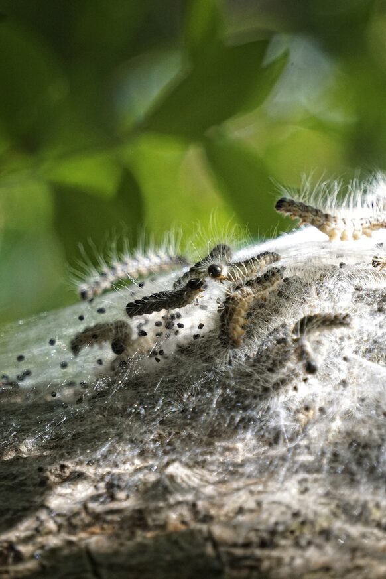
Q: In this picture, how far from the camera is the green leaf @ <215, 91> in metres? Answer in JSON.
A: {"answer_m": 0.250}
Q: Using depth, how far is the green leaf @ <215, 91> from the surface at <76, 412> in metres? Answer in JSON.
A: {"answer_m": 0.114}
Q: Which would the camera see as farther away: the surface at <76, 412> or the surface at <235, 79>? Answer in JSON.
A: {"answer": "surface at <235, 79>"}
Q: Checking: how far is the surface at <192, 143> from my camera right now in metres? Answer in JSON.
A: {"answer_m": 0.259}
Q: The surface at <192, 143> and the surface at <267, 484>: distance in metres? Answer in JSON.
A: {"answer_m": 0.134}
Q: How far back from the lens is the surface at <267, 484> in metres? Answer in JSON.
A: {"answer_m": 0.154}
